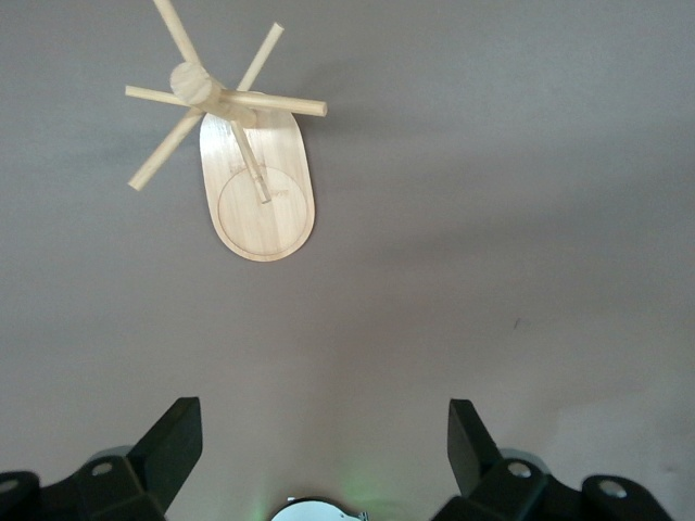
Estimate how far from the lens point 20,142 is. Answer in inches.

roughly 20.3 inches

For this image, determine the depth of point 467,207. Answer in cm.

roughly 60.3 centimeters

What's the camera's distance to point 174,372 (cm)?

roughly 61.6 centimeters

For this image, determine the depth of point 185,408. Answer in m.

roughly 0.138 meters

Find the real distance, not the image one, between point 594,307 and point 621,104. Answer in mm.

roughly 306 millimeters

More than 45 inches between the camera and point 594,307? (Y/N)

N

